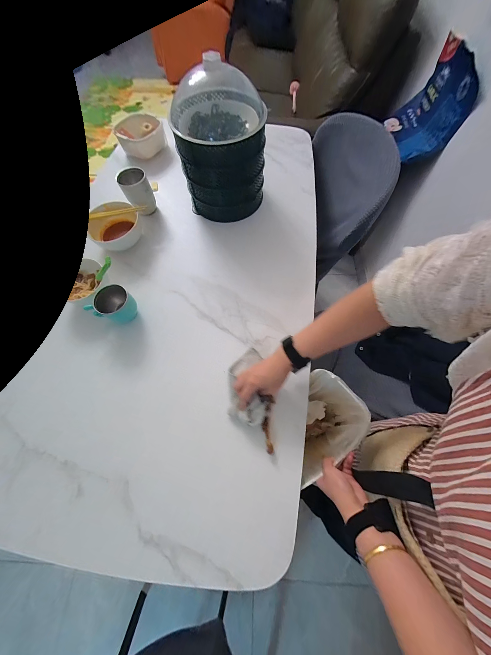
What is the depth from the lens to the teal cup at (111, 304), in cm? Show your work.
Opposite edges: (95, 293), (137, 315)
Physical size parallel to the image plane ≈ 11.3 cm
Size in pixels = √((137 − 95)² + (315 − 293)²) = 47 px
Focal length ≈ 210 px
Distance from the camera = focal length × physical size ÷ size in pixels = 210 × 11.3 ÷ 47 = 50.5 cm
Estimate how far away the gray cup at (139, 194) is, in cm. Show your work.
Opposite edges: (126, 168), (149, 214)
Physical size parallel to the image plane ≈ 15.4 cm
Size in pixels = √((149 − 126)² + (214 − 168)²) = 51 px
Distance from the camera = focal length × physical size ÷ size in pixels = 210 × 15.4 ÷ 51 = 63.4 cm
